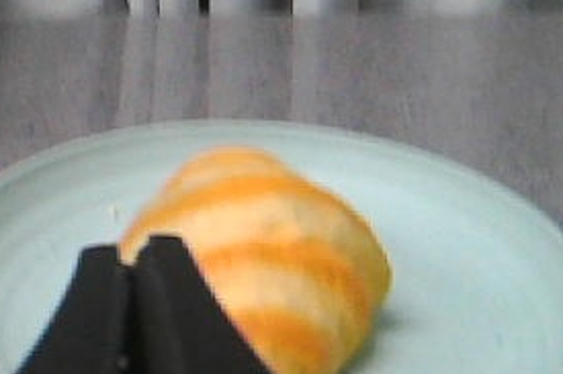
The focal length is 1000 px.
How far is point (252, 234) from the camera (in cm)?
28.7
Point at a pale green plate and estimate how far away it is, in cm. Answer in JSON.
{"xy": [482, 340], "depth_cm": 30.4}
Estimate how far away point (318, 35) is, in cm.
62.5
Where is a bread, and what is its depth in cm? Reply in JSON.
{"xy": [289, 258], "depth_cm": 28.1}
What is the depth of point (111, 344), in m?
0.088
